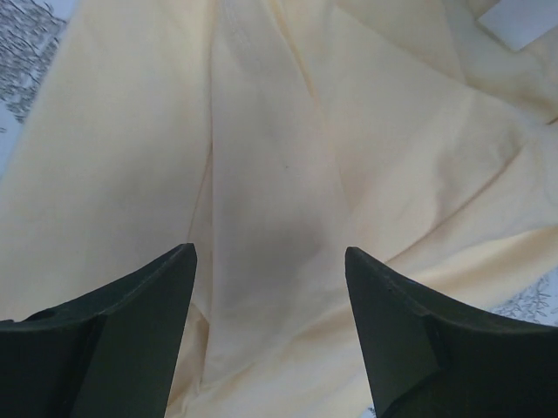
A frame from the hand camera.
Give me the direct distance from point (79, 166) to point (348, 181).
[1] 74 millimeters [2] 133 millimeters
[2] 133 millimeters
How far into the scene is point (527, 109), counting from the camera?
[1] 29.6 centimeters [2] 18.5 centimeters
[2] 18.5 centimeters
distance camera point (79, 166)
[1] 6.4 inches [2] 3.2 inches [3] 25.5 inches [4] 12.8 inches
[1] 6.4 inches
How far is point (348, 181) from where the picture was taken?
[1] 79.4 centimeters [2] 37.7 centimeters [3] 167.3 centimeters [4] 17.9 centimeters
[4] 17.9 centimeters
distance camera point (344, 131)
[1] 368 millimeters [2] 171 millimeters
[2] 171 millimeters
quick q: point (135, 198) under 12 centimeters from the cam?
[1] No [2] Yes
[1] No
